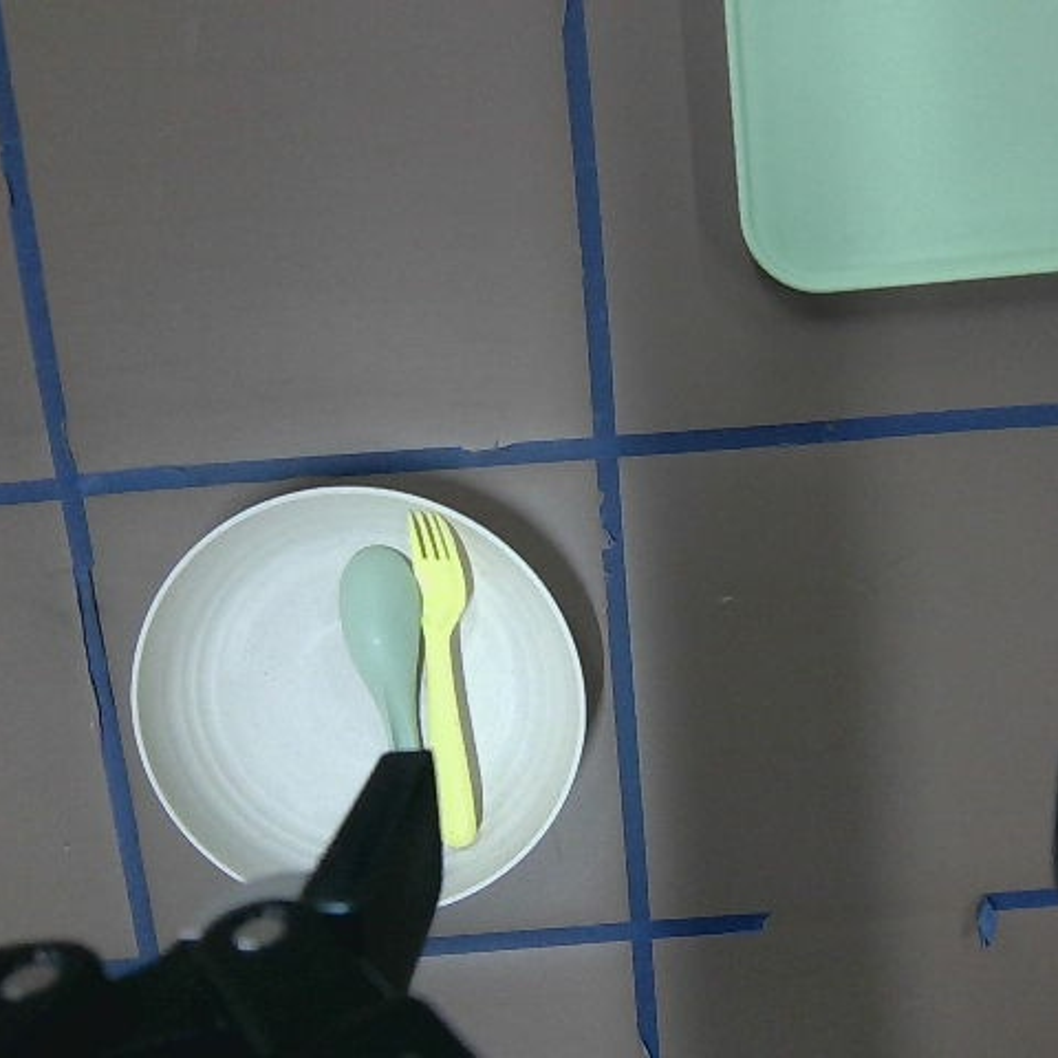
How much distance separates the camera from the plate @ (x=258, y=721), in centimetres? 47.7
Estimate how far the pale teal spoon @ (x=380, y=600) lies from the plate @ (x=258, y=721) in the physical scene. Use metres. 0.087
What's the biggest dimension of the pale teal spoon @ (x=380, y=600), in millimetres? 72
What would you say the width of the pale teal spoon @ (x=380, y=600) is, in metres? 0.030
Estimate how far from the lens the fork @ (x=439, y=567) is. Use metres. 0.455
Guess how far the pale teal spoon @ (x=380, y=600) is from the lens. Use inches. 17.9
